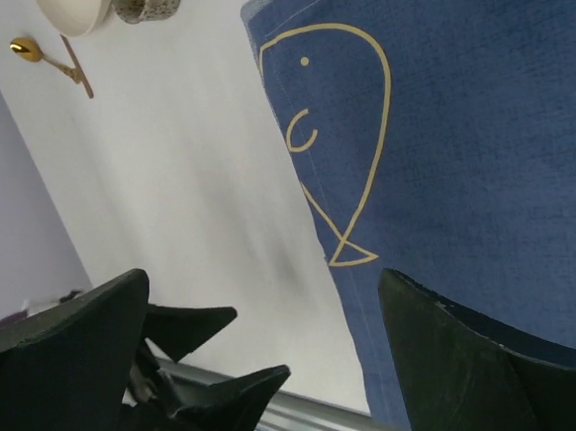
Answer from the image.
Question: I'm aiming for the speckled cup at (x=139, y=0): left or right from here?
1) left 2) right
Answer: 1) left

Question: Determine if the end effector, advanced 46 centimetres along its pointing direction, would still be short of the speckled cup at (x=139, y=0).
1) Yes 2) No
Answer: 2) No

